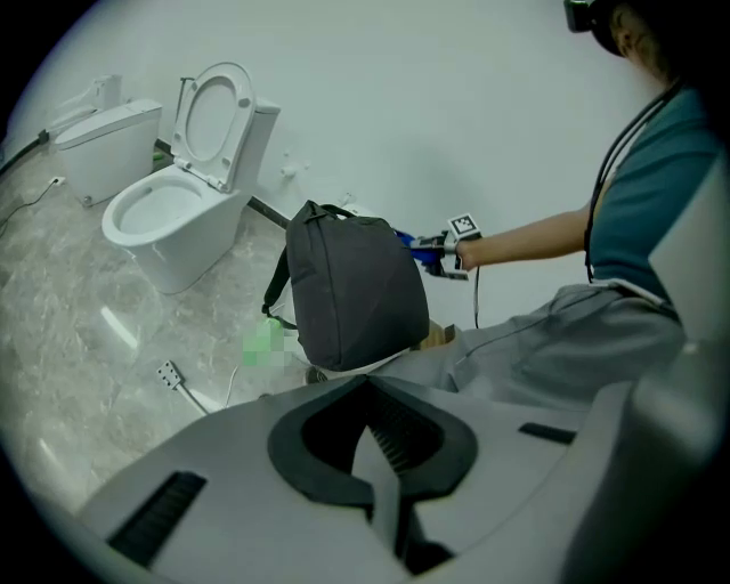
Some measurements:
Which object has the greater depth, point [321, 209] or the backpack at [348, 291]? I'd go with point [321, 209].
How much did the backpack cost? The photo can't tell us that.
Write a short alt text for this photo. A person with a gripper device holds a dark backpack near white toilets in a room with a marbled floor.
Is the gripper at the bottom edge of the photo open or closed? It's hard to tell, because the ends of its jaws can't be made out clearly.
